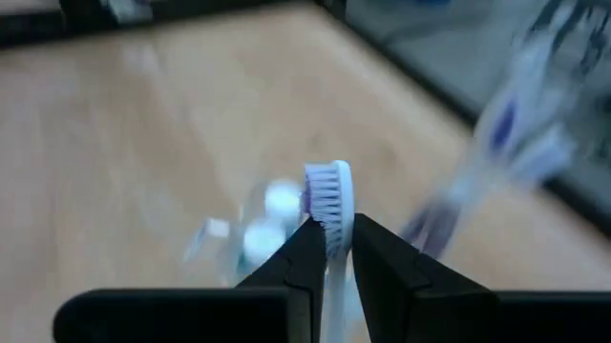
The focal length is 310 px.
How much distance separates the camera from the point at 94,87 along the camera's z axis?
370 mm

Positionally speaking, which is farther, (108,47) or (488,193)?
(108,47)

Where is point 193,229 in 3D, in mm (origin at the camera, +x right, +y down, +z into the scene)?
(-98, 49, 265)

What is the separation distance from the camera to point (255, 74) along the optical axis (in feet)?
1.37

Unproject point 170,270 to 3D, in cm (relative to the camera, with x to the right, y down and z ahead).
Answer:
(-10.8, 7.7, 24.1)

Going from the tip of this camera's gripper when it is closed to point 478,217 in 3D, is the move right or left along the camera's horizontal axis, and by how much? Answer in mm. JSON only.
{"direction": "right", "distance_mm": 159}

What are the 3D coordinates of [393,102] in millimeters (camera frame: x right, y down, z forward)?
(116, -93, 410)

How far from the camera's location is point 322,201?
0.324 ft

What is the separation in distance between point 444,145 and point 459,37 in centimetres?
251.9

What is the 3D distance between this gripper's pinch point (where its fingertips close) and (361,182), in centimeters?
21.2

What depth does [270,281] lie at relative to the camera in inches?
2.36

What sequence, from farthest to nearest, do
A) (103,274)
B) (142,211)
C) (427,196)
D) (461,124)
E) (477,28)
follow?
(477,28), (461,124), (427,196), (142,211), (103,274)

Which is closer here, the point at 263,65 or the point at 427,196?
the point at 427,196

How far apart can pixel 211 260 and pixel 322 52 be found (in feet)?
1.16

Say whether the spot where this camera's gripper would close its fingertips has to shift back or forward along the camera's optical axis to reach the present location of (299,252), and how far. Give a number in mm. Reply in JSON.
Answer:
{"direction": "back", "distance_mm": 36}

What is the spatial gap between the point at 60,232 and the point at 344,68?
385 millimetres

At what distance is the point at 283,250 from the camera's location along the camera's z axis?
0.07 meters

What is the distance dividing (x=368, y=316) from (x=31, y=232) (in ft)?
0.96

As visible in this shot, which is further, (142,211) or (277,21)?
(277,21)

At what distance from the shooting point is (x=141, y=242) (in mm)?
253

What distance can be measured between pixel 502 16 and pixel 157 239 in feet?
11.42

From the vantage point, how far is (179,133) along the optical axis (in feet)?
1.10

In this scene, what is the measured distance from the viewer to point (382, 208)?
0.30 m

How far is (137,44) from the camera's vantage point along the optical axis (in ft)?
1.43

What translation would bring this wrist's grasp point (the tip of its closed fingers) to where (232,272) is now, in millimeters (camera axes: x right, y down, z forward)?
(-70, 62, 135)

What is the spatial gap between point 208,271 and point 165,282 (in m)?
0.03

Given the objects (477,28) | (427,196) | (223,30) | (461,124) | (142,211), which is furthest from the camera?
(477,28)
